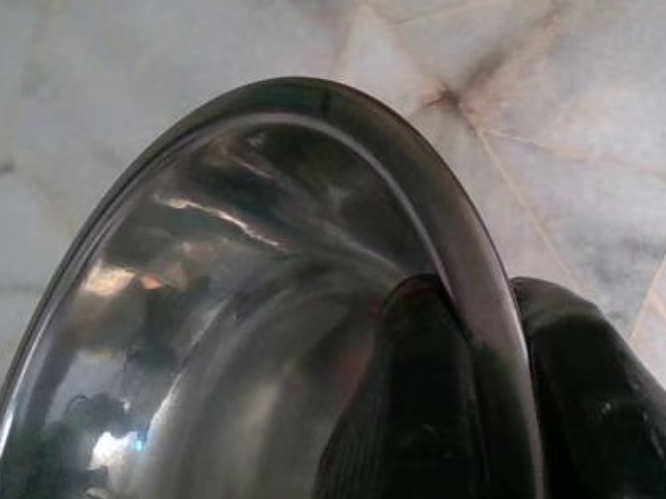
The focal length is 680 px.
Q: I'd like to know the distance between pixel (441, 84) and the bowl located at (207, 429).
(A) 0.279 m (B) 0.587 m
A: (B) 0.587 m
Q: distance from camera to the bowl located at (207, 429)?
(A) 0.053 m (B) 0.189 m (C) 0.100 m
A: (B) 0.189 m
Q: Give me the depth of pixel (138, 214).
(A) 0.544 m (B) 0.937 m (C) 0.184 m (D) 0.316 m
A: (C) 0.184 m
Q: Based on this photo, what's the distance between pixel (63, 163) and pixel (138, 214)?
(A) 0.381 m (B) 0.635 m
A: (B) 0.635 m
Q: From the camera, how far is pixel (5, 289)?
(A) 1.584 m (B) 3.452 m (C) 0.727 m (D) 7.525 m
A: (C) 0.727 m
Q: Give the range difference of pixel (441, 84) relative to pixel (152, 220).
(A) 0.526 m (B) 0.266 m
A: (A) 0.526 m
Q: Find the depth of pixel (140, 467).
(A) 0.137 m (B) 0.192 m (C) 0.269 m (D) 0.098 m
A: (B) 0.192 m
